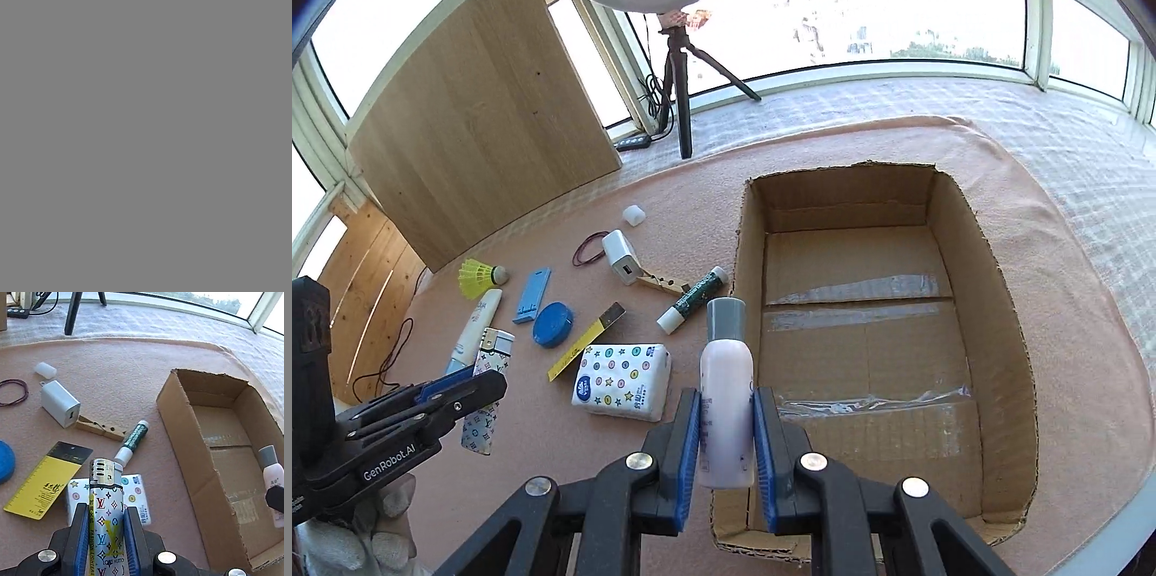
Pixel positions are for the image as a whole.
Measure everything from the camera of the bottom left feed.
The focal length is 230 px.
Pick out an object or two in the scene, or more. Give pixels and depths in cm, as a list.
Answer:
- patterned lighter (106, 539): 10.6 cm

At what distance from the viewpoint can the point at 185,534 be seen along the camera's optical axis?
0.787ft

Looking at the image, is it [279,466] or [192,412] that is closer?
[279,466]

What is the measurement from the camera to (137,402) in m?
0.33

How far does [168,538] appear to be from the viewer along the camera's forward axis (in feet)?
0.76

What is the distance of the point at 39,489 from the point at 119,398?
177mm

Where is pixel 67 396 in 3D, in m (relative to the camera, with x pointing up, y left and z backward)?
(0.044, 0.083, -0.254)

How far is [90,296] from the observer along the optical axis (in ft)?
1.64

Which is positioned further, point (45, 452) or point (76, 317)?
point (76, 317)

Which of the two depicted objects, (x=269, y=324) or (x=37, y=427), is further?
(x=269, y=324)

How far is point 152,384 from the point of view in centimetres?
37.2

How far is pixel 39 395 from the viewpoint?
0.28m

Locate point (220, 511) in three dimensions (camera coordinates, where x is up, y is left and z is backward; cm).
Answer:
(-7.4, -8.0, -21.4)

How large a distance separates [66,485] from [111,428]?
0.329 feet

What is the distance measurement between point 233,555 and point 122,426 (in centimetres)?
20.0

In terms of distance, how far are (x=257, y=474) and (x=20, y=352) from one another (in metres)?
0.42

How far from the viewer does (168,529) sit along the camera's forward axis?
237mm

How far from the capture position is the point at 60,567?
0.07m
